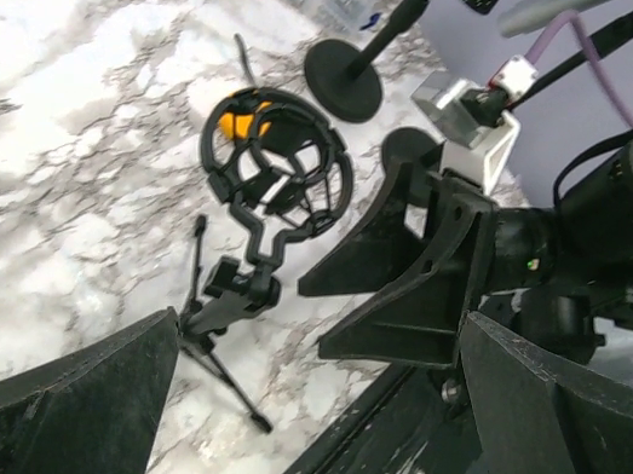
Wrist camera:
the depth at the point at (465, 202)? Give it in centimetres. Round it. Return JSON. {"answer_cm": 24}
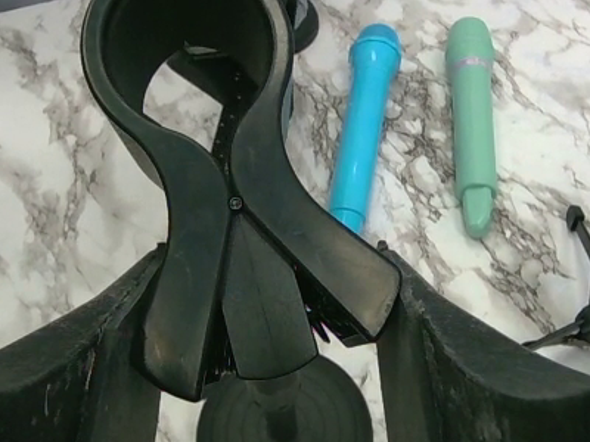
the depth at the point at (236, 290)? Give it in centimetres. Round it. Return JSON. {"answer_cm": 12}
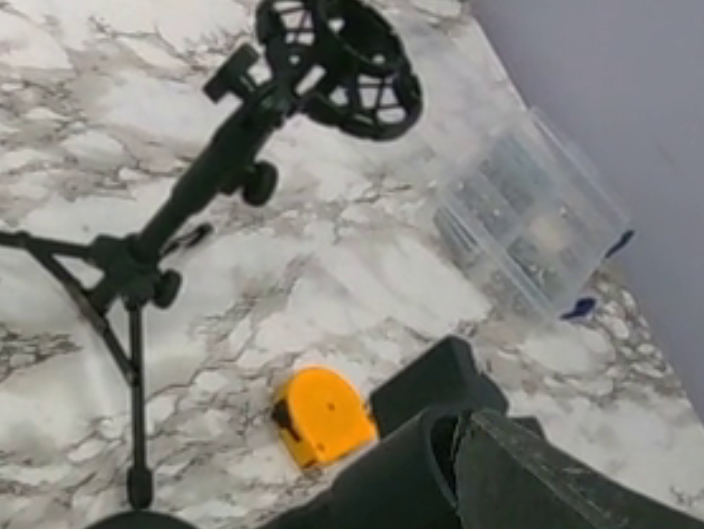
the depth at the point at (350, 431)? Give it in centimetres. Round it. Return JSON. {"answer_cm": 60}
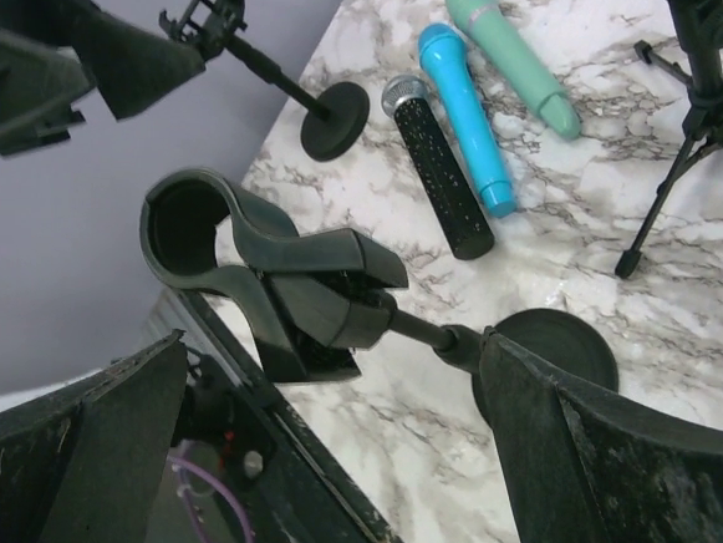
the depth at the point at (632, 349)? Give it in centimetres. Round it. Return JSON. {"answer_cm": 35}
